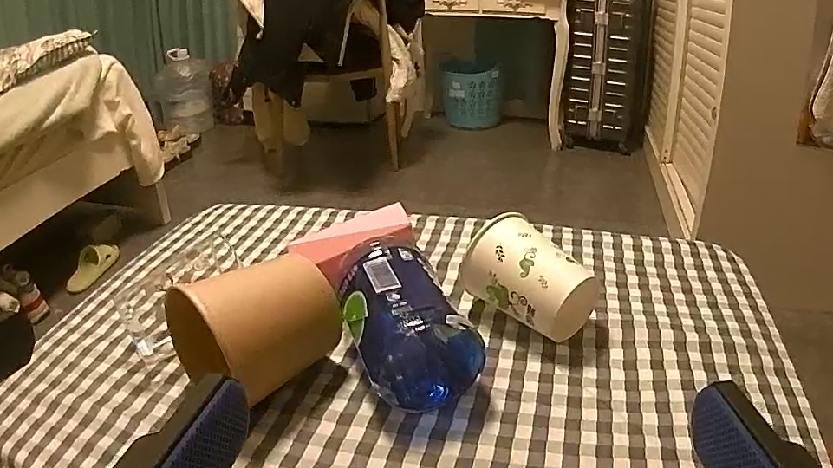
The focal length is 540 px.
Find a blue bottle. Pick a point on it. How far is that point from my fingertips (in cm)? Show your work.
Where the fingertips would meet: pixel (477, 374), depth ≈ 12.9 cm
Blue bottle: pixel (406, 333), depth ≈ 27.3 cm
Forward = object depth − fingertip depth = 27.3 − 12.9 = 14.4 cm
Right of the fingertips ≈ -3.6 cm
Down from the fingertips ≈ 1.9 cm
Straight-line distance = √(forward² + right² + down²) = √(14.4² + (-3.6)² + 1.9²) = 15.0 cm
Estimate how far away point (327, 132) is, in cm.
242.4
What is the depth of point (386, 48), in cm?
179.9
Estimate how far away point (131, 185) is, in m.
1.523
